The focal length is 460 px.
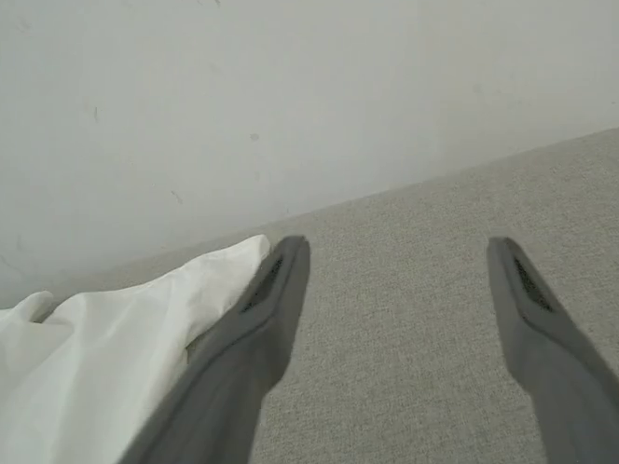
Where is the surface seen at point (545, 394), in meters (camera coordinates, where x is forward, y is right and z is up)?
(0.074, 0.040, -0.028)

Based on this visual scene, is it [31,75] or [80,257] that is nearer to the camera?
[31,75]

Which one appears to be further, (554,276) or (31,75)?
(31,75)

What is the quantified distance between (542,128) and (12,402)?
575 millimetres

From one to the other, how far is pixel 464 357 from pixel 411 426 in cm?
4.6

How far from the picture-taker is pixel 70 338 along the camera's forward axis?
1.341 ft

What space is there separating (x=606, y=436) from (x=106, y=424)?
311 mm

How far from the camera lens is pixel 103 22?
0.501 metres

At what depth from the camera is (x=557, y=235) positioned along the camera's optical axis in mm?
296

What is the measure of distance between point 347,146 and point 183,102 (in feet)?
0.637

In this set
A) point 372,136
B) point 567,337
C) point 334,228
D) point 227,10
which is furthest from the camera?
point 372,136

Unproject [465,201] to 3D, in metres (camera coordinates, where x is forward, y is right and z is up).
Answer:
(0.366, 0.128, 0.024)

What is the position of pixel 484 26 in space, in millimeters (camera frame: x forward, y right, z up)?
(461, 188, 224)

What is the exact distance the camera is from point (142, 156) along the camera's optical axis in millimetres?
601

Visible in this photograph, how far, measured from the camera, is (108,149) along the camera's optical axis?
23.53 inches

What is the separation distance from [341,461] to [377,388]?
41mm

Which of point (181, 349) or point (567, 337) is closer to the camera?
point (567, 337)

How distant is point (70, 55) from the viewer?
526mm

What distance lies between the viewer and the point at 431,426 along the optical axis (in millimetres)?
228

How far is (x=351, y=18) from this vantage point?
18.54 inches

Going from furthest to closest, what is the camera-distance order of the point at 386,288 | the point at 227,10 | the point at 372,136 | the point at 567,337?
the point at 372,136
the point at 227,10
the point at 386,288
the point at 567,337

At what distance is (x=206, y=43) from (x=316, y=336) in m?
0.353

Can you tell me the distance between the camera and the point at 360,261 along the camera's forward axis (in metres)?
0.349
